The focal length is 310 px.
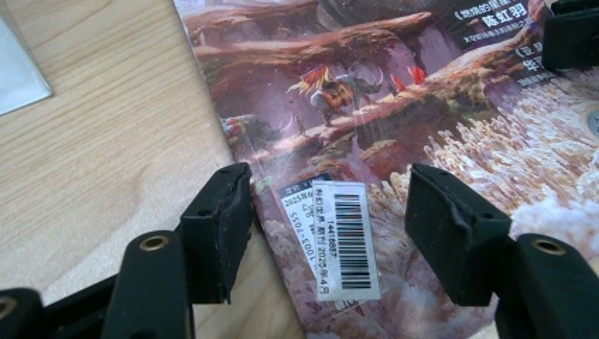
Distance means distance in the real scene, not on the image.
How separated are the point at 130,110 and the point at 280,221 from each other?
8.2cm

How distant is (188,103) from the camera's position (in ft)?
0.428

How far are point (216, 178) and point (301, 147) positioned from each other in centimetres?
3.2

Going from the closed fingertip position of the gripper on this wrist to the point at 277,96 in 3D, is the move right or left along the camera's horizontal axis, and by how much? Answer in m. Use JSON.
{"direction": "left", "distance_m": 0.018}

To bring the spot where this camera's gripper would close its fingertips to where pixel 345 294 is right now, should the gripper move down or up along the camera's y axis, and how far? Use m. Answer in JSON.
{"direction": "down", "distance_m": 0.028}

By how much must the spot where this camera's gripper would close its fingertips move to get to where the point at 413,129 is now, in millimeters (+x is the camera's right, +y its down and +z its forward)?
(34, -23, 4)

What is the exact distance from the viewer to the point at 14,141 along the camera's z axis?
11.3 cm

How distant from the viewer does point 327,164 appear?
0.102 meters

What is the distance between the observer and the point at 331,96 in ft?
0.398

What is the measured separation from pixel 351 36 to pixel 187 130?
0.089 metres

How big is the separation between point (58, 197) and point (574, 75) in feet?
0.777

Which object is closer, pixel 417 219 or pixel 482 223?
pixel 482 223

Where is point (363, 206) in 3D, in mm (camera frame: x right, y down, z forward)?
(20, 12, 97)

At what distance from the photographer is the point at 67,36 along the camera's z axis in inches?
5.50

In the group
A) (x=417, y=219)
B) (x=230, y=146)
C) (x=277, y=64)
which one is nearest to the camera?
(x=417, y=219)

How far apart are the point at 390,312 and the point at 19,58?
0.173 metres

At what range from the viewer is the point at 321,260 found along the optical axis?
89 mm

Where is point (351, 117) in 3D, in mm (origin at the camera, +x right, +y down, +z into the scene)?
(19, -20, 116)

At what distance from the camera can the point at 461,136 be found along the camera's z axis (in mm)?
119

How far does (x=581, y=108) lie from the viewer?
147 mm

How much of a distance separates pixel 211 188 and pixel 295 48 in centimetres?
8.4

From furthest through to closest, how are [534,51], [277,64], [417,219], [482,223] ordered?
[534,51]
[277,64]
[417,219]
[482,223]

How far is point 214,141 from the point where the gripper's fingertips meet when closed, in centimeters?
4.8

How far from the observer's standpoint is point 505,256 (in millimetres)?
66

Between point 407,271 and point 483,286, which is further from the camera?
point 407,271

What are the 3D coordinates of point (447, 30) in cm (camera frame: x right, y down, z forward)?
(7.9, -7.5, 16.3)

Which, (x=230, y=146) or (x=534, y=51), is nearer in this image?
(x=230, y=146)
